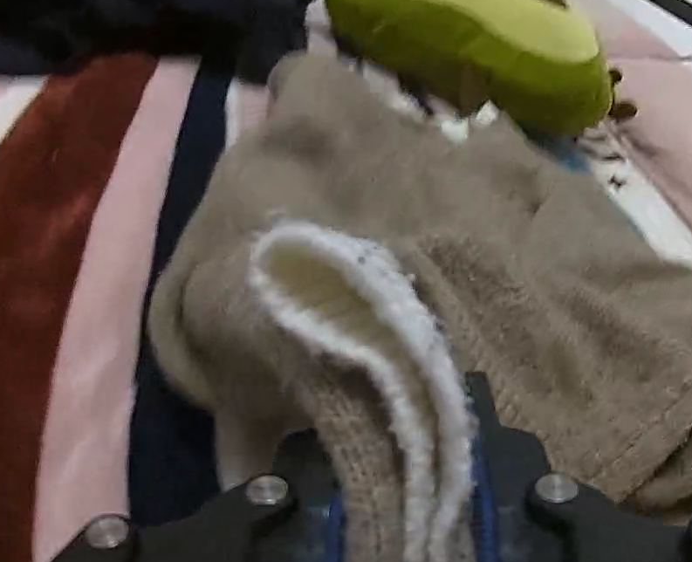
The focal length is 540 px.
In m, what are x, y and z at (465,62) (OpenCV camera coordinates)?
(0.123, -0.231, 0.521)

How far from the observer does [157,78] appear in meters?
0.376

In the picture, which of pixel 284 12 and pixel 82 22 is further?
pixel 284 12

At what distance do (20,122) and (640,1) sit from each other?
1.404 m

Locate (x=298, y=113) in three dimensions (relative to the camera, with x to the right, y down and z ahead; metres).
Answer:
(-0.025, -0.083, 0.259)

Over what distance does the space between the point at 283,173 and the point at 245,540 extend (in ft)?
0.612

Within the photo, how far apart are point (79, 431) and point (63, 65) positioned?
291mm

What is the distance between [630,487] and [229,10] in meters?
0.441

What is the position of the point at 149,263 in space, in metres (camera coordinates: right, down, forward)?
(-0.092, -0.007, 0.237)

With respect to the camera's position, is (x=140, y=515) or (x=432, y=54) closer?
(x=140, y=515)

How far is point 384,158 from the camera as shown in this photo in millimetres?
295

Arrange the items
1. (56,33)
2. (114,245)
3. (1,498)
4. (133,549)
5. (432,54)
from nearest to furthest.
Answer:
(133,549) → (1,498) → (114,245) → (56,33) → (432,54)

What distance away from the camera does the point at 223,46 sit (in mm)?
416

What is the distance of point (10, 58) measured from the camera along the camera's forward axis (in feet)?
1.012

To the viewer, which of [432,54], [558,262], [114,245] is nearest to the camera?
[114,245]

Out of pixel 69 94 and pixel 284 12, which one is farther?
pixel 284 12

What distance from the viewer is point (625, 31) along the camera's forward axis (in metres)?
0.953

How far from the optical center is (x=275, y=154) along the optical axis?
0.243 m

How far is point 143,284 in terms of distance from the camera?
0.227 meters

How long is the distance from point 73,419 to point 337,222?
0.143 m

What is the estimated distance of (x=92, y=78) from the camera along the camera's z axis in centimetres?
34.1

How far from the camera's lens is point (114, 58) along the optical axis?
0.373 m

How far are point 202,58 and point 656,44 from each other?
3.304ft
